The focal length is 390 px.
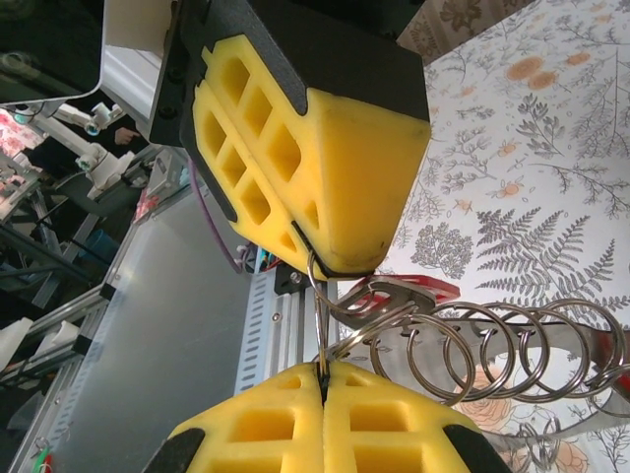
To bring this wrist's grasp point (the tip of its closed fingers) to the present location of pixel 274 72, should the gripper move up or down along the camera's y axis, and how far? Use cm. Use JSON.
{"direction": "up", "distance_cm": 7.0}

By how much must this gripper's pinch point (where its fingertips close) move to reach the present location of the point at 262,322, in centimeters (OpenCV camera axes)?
(-6.6, 6.5, 35.6)

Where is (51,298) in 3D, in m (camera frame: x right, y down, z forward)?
(-2.076, 0.482, 2.964)

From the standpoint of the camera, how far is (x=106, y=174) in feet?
4.199

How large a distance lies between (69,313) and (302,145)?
886mm

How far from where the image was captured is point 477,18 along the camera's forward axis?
0.618m

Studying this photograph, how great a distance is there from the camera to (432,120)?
49.6 cm

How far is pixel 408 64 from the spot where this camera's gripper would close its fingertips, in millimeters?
86

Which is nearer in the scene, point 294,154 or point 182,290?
point 294,154

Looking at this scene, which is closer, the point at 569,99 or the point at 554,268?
the point at 554,268

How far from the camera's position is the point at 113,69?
1.204ft

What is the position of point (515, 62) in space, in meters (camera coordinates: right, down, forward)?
(0.245, -0.215, 0.472)

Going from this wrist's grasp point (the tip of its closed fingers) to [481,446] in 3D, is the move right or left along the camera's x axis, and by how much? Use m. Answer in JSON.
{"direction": "right", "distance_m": 0.023}

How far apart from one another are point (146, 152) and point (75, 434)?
96.8 centimetres

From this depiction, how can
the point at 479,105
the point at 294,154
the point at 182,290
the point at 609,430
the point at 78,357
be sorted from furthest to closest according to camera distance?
the point at 78,357 > the point at 182,290 > the point at 479,105 > the point at 609,430 > the point at 294,154

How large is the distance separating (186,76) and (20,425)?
83.8cm

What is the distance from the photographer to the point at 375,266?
0.303 feet

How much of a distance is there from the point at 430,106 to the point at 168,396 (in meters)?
0.503

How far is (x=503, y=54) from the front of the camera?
49.6cm

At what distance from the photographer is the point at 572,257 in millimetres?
288

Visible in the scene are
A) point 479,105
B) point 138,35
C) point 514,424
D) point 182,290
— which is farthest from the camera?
point 182,290

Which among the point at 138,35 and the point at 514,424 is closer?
the point at 138,35

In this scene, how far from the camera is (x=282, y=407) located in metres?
0.070

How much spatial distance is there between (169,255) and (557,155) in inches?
24.72

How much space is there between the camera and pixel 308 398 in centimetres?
7.2

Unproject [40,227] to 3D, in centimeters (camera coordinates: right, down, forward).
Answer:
(-230.6, -7.5, 316.4)

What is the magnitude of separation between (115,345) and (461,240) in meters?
0.567
